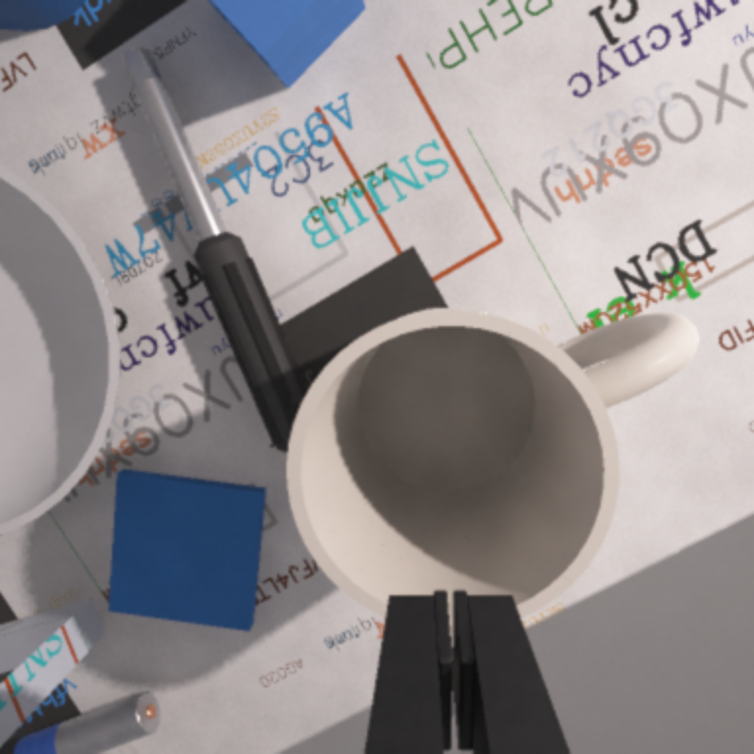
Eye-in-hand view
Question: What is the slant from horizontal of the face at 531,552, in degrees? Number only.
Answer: 88

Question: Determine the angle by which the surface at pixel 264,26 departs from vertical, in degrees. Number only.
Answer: 90

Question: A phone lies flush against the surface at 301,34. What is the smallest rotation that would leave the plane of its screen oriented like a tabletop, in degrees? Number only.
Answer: 90

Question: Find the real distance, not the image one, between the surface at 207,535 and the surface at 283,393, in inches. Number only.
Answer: 2.4

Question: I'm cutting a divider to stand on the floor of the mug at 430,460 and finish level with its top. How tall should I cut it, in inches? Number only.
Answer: 3.2

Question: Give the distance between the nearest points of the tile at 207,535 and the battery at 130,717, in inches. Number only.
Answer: 1.1

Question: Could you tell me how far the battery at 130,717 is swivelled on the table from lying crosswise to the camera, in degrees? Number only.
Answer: 23

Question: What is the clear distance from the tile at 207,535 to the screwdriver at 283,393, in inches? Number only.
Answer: 0.7

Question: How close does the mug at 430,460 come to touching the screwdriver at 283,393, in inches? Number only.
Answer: 0.3

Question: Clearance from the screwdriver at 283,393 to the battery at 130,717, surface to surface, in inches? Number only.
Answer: 4.1

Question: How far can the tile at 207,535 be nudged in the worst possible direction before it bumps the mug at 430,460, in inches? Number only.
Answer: 1.4

